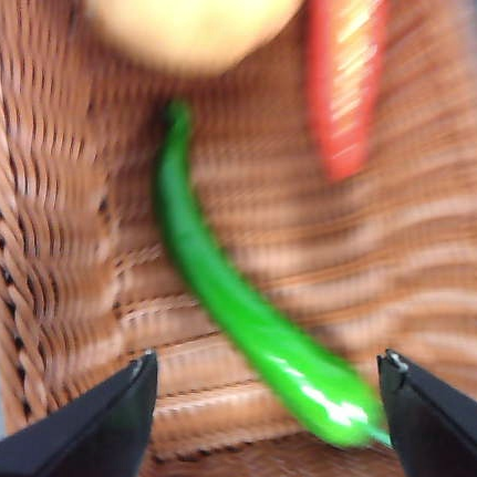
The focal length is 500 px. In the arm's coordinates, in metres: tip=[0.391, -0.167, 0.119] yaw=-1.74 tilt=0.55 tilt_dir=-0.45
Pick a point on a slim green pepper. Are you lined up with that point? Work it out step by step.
Slim green pepper: at (246, 311)
Where the gripper would land: (242, 361)
Gap right in the image ~ 0.001 m
Gap up in the image ~ 0.019 m
Image right, in the arm's axes = (cos(yaw), sin(yaw)) = (cos(-1.74), sin(-1.74)) = (-0.168, -0.986)
Image up, in the arm's axes = (-sin(yaw), cos(yaw)) = (0.986, -0.168)
Move = gap right * image right + gap up * image up = 0.001 * (-0.168, -0.986) + 0.019 * (0.986, -0.168) = (0.019, -0.004) m
Target = tip + move = (0.391, -0.167) + (0.019, -0.004) = (0.410, -0.171) m
Distance to move = sqrt(0.019**2 + (-0.004)**2) = 0.019 m
Lined up (within 0.02 m)? 0.019 < 0.02, so yes
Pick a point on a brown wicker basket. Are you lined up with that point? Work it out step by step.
Brown wicker basket: at (42, 221)
Where the gripper would land: (242, 361)
Gap right in the image ~ -0.074 m
Gap up in the image ~ 0.050 m
Image right, in the arm's axes = (cos(yaw), sin(yaw)) = (cos(-1.74), sin(-1.74)) = (-0.168, -0.986)
Image up, in the arm's axes = (-sin(yaw), cos(yaw)) = (0.986, -0.168)
Move = gap right * image right + gap up * image up = -0.074 * (-0.168, -0.986) + 0.050 * (0.986, -0.168) = (0.062, 0.065) m
Target = tip + move = (0.391, -0.167) + (0.062, 0.065) = (0.453, -0.102) m
Distance to move = sqrt(0.062**2 + 0.065**2) = 0.090 m
Lined up (within 0.02 m)? 0.090 >= 0.02, so no
